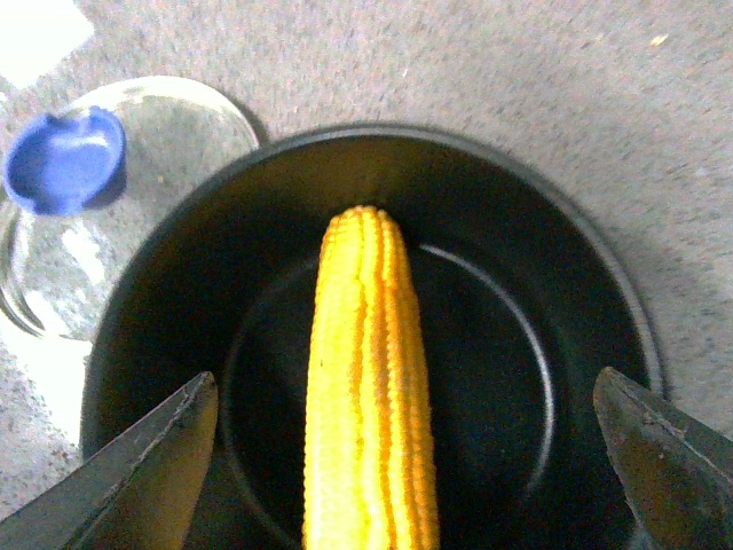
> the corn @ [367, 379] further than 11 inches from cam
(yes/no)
No
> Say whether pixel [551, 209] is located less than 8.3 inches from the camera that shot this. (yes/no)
Yes
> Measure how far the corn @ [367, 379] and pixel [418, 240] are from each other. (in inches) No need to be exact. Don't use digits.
Three inches
